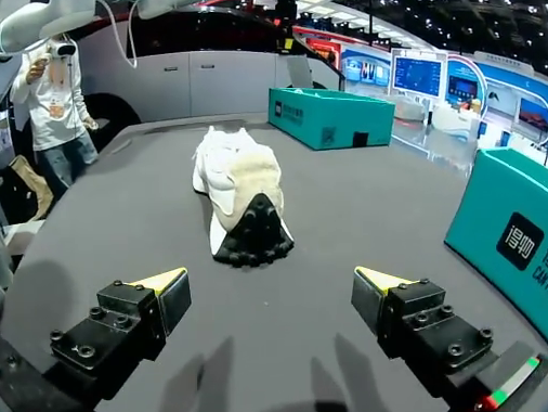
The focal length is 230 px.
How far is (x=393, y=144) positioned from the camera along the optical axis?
680 millimetres

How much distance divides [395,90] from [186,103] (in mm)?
6434

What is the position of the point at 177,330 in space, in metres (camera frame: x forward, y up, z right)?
(0.166, -0.109, -0.083)

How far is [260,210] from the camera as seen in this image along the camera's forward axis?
205 millimetres

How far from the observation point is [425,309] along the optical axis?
0.208 ft

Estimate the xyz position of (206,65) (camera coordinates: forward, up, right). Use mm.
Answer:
(2145, 1558, -760)

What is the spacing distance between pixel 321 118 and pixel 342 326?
0.488 m

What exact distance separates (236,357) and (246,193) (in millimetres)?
141

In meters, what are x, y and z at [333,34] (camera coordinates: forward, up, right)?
(5.155, 4.950, 1.752)

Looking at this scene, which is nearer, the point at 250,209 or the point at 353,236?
the point at 250,209

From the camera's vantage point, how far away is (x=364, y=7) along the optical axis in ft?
14.343

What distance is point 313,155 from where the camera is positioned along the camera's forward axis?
21.53 inches

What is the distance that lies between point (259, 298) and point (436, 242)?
0.257m

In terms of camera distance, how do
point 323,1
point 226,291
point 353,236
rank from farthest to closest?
point 323,1
point 353,236
point 226,291

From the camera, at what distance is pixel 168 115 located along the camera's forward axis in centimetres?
228.5

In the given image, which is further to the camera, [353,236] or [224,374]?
[353,236]

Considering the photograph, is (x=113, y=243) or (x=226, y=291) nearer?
(x=226, y=291)

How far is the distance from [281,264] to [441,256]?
21.5 cm

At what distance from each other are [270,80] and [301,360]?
2916 mm

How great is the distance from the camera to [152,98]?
210.4 cm

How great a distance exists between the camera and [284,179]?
428mm

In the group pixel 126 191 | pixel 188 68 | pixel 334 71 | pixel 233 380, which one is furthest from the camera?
pixel 334 71

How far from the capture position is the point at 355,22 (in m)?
5.009
